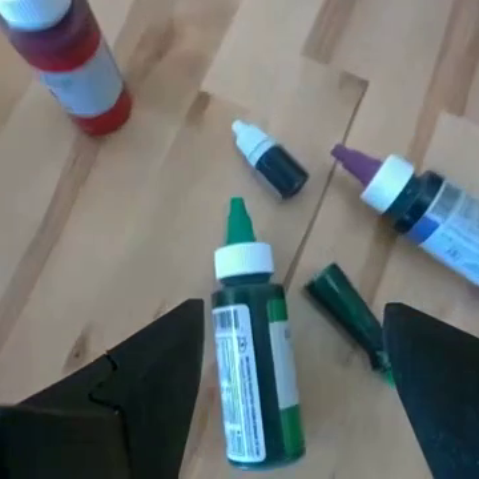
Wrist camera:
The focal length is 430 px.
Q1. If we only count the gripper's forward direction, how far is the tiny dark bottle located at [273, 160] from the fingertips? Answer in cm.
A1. 12.1

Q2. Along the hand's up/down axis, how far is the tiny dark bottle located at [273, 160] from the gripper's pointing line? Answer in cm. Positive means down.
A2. -2.1

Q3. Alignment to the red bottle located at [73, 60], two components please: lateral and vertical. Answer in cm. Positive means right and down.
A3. -8.4, -6.6

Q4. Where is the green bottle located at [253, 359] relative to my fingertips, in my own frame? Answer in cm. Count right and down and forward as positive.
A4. -1.2, 5.2, 5.6

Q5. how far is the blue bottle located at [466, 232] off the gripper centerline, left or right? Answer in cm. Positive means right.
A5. 8.6

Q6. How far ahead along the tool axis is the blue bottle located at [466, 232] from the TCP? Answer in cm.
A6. 9.1

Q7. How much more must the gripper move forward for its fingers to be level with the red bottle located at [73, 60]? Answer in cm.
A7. 9.0

